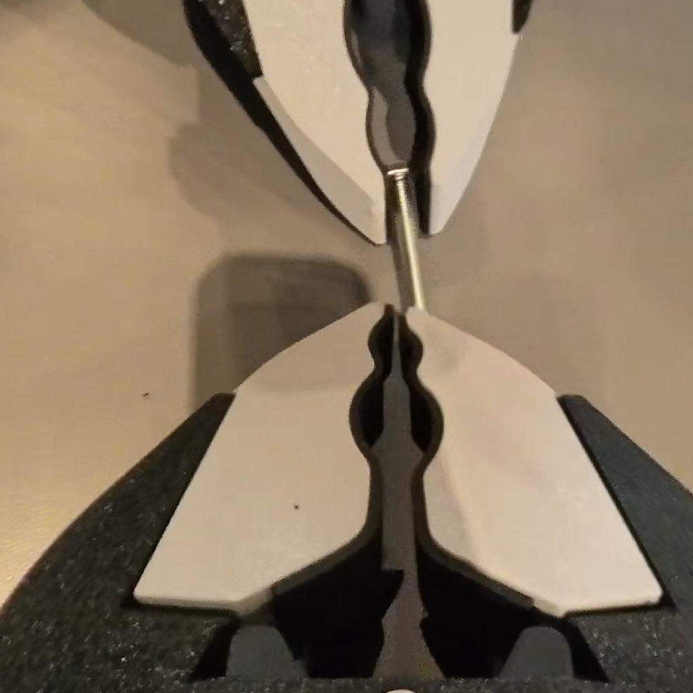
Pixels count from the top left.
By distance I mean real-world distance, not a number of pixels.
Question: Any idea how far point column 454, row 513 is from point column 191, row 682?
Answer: Around 36 mm.

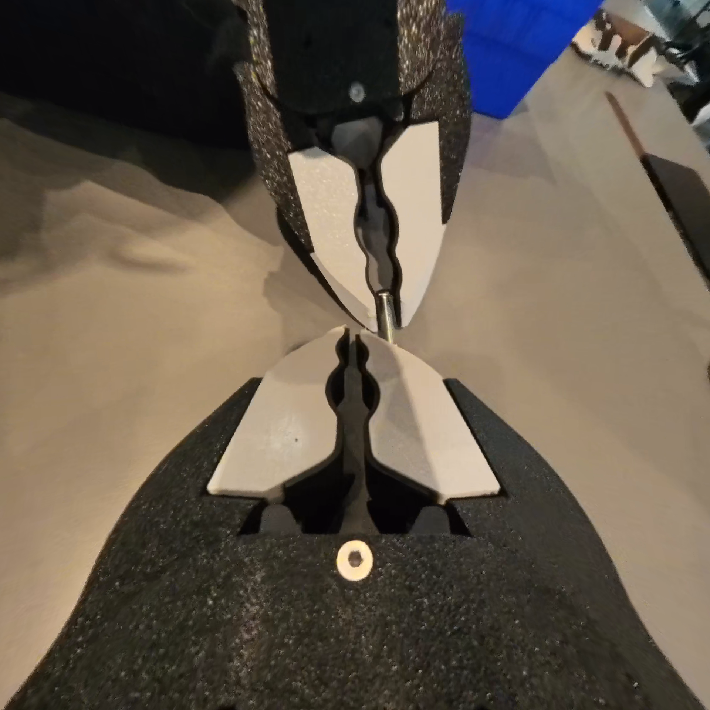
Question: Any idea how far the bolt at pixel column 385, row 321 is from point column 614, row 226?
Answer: Around 294 mm.

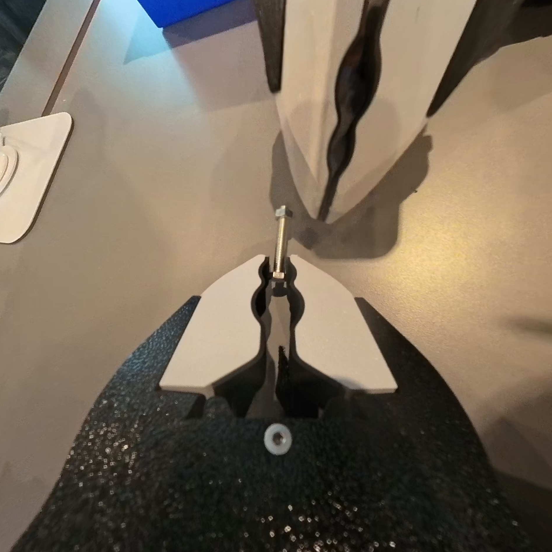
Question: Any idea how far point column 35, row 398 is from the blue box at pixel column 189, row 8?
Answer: Around 394 mm.

